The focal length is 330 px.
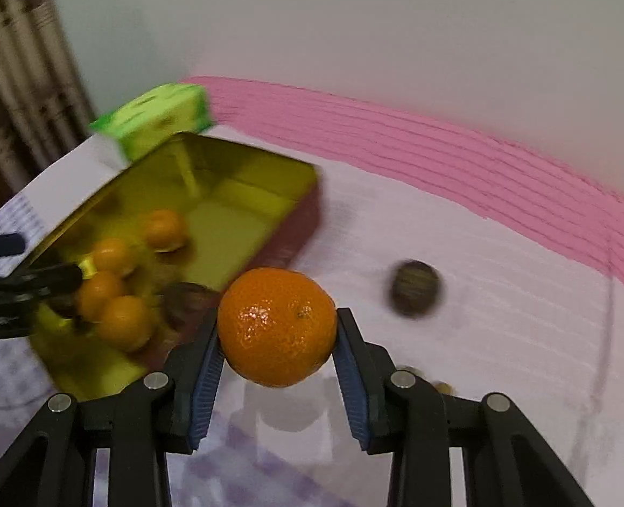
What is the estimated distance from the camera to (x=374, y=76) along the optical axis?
1.250 ft

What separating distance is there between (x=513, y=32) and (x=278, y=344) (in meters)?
0.37

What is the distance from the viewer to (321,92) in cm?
43.7

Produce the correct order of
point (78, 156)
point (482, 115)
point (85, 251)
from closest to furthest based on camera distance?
point (85, 251) < point (482, 115) < point (78, 156)

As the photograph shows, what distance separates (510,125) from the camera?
0.32 metres

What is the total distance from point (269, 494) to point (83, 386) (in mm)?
152

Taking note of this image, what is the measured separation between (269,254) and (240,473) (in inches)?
5.41

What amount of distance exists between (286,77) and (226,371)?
0.43m

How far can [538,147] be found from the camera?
12.41 inches

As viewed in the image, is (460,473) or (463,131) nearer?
(460,473)

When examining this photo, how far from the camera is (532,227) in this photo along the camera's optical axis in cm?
25.7

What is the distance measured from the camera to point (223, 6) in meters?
0.41

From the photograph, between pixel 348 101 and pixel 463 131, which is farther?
pixel 348 101

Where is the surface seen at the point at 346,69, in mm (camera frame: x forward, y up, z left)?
(394, 244, -52)

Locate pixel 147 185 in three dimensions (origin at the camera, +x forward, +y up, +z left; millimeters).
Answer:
(299, 67, 165)

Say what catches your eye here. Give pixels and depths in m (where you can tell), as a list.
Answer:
- tray (258, 168): 0.288 m
- dark round fruit (415, 288): 0.208 m
- orange tangerine (274, 308): 0.099 m
- pink band (495, 174)

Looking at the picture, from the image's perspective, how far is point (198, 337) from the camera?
0.10 metres

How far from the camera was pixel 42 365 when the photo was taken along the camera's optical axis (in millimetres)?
142
